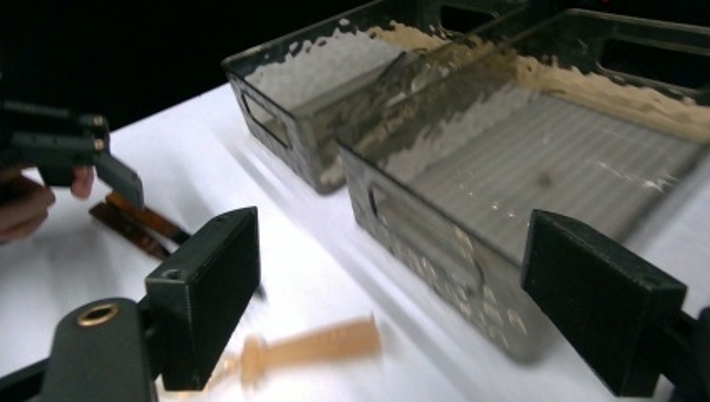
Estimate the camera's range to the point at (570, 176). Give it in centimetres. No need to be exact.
27 centimeters

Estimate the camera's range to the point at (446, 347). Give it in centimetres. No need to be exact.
20 centimeters

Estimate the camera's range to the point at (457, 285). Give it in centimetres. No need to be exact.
19 centimeters

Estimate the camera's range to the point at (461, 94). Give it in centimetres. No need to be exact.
28 centimeters

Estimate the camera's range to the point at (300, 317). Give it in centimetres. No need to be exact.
23 centimeters

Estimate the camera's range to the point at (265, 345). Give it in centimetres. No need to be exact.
21 centimeters

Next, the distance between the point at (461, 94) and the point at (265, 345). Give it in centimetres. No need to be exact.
23 centimeters

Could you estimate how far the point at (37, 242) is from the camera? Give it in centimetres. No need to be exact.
32 centimeters

